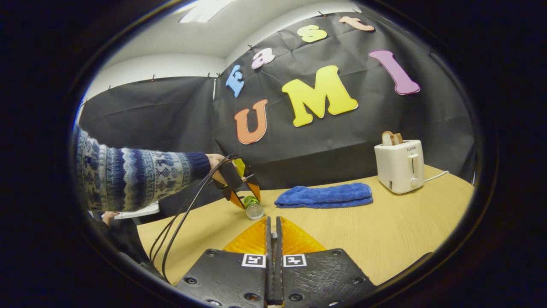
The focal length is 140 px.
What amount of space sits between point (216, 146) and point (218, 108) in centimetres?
42.0

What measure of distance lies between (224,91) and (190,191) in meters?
1.057

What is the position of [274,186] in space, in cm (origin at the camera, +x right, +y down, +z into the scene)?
(-0.8, 19.9, 82.0)

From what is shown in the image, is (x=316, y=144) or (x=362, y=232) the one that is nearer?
(x=362, y=232)

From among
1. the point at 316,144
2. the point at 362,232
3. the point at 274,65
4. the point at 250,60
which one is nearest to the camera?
the point at 362,232

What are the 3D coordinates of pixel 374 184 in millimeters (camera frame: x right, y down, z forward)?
(389, 121, 439)

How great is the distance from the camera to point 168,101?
0.949 meters

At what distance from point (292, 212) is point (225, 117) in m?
1.019

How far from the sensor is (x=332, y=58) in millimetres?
519

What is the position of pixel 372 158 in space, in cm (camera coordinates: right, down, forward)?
(42.4, 0.2, 49.9)

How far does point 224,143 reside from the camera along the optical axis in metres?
1.080

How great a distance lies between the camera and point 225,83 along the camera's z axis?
1.122 meters

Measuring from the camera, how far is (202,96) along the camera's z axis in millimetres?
1192

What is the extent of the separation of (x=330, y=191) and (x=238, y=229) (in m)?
0.331

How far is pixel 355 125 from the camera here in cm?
52.6

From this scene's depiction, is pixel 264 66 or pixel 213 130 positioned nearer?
pixel 264 66

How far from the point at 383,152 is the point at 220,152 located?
113.0cm

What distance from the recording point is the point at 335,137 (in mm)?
589

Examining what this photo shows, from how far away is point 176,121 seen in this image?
100.5 centimetres

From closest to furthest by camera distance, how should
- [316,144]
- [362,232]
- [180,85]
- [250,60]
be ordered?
[362,232]
[316,144]
[250,60]
[180,85]

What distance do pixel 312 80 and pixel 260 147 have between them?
21.47 inches

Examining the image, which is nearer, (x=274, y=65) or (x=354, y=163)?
(x=354, y=163)

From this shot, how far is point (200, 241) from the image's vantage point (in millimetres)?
286
